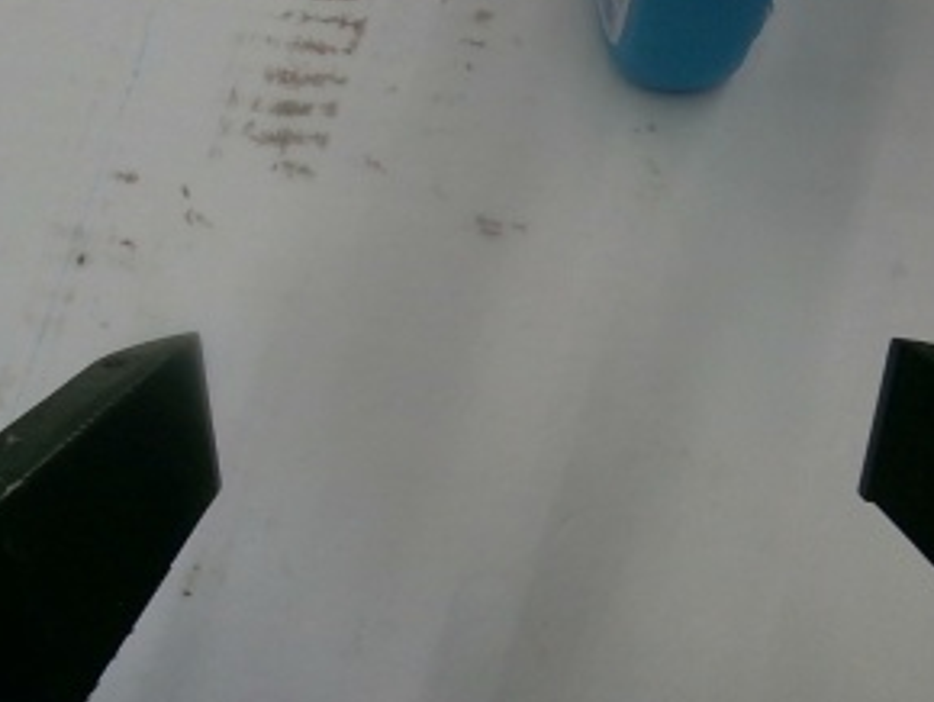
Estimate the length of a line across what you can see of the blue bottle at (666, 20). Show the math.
True size: about 4.8 cm
Edges: (600, 20), (761, 20)
Size in pixels = 761 - 600 = 161 px
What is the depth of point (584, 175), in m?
0.221
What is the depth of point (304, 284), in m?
0.222
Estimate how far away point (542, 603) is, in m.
0.197
